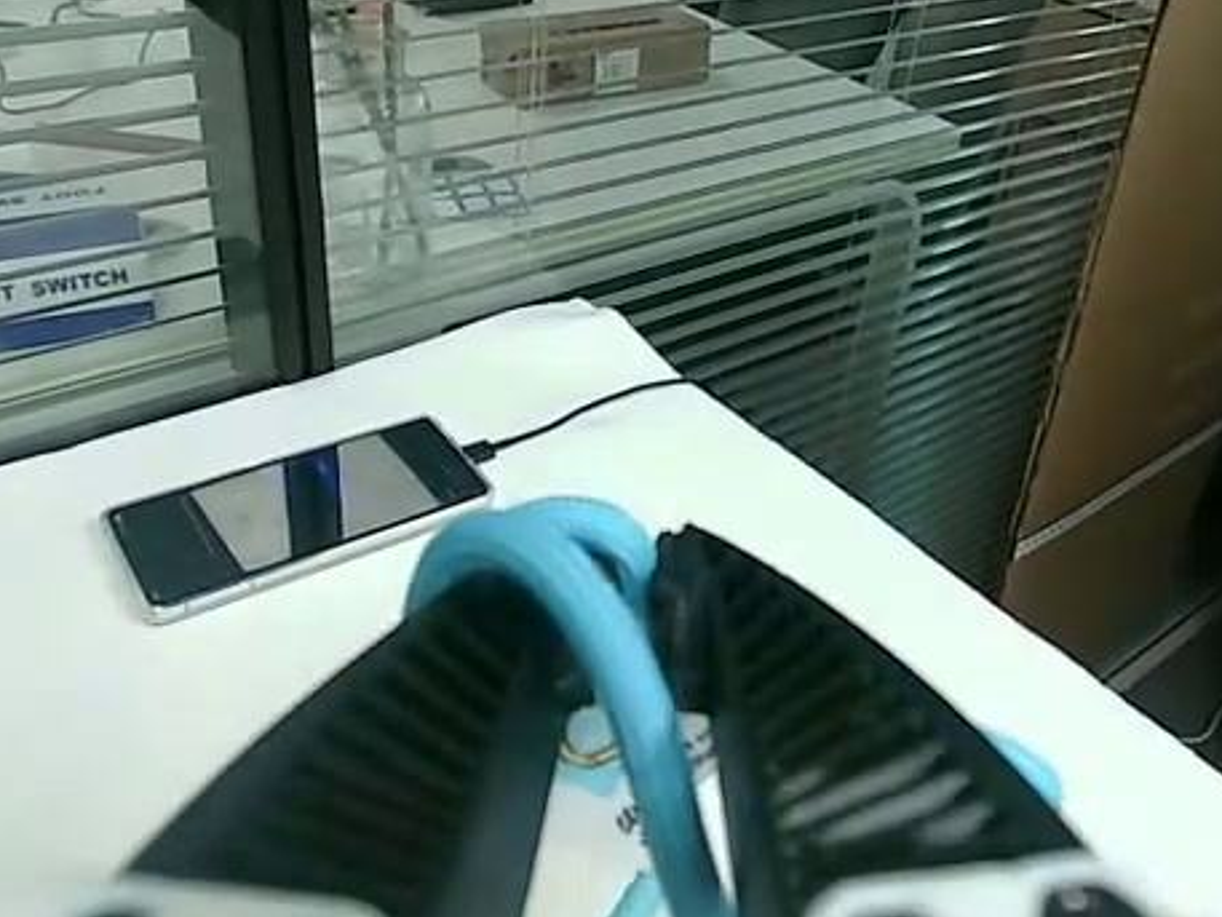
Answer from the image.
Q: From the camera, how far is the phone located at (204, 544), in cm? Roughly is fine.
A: 54 cm
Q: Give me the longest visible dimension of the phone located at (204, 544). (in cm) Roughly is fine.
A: 16 cm
